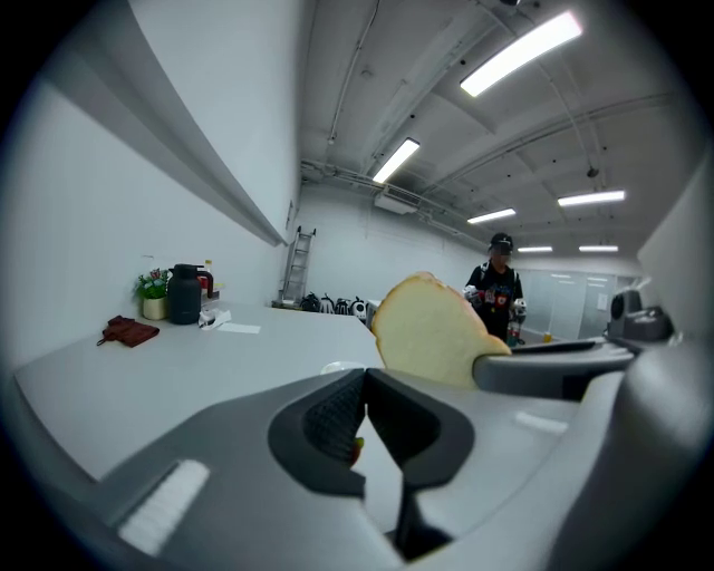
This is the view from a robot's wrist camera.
Question: Pixel <358, 346> — depth?
Answer: around 0.61 m

Question: How far back from the lens is pixel <418, 410>?
Answer: around 0.06 m

Question: Pixel <501, 185> or pixel <452, 156>: which one is farther away from the camera?
Answer: pixel <501, 185>

Question: What's the z-distance of pixel <276, 268> from the camera?
Answer: around 2.71 m

Question: How much farther than pixel <272, 152> is pixel <359, 146> from the camera?
Answer: around 1.08 m

Question: How far are pixel <272, 152> and pixel <359, 146> from each other?
Answer: around 1.69 m

